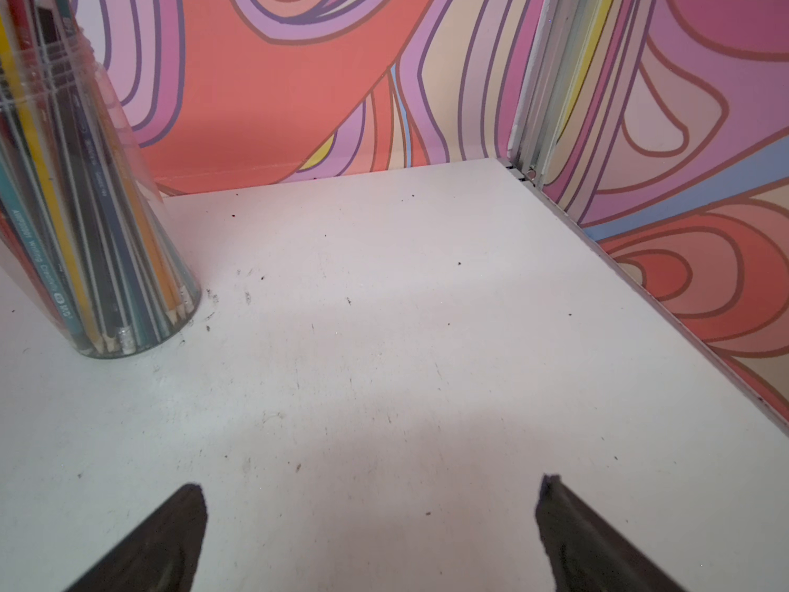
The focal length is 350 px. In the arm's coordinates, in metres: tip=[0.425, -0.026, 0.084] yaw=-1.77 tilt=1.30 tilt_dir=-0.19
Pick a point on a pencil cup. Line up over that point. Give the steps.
Pencil cup: pixel (8, 124)
Where the gripper would land: (367, 576)
Gap right in the picture ≈ -0.139 m
Gap up in the picture ≈ 0.114 m
Picture right, in the arm's axes = (cos(yaw), sin(yaw)) = (cos(-1.77), sin(-1.77)) = (-0.198, -0.980)
Picture up, in the arm's axes = (-sin(yaw), cos(yaw)) = (0.980, -0.198)
Move = gap right × picture right + gap up × picture up = -0.139 × (-0.198, -0.980) + 0.114 × (0.980, -0.198) = (0.139, 0.114) m
Target = tip + move = (0.425, -0.026) + (0.139, 0.114) = (0.564, 0.088) m
Length of the move = √(0.139² + 0.114²) = 0.180 m
Lined up to begin with (within 0.02 m)? 0.180 ≥ 0.02, so no
